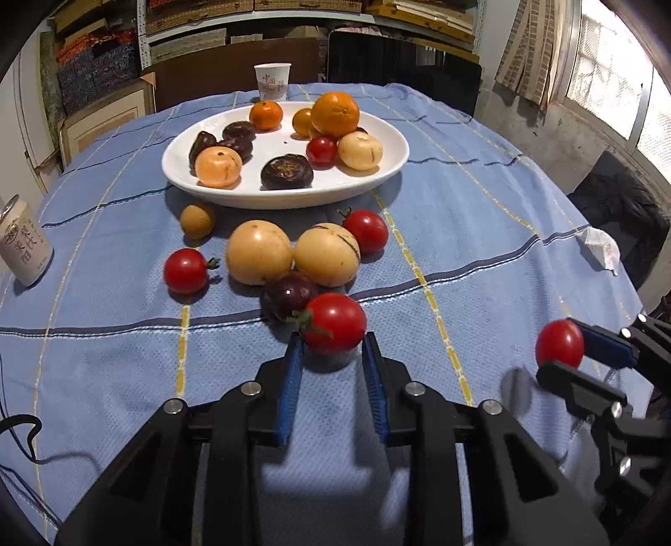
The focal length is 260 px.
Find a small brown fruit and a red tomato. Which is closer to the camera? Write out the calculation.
Small brown fruit: pixel (197, 220), depth ≈ 16.5 cm
Red tomato: pixel (334, 323), depth ≈ 11.0 cm
Depths: 11.0 < 16.5
Closer: red tomato
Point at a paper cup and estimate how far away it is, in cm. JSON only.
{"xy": [272, 82], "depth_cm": 37.7}
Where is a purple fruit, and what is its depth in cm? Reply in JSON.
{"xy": [289, 294], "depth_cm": 12.7}
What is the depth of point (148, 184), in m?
0.228
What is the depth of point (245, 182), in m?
0.212
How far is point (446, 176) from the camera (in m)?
0.265
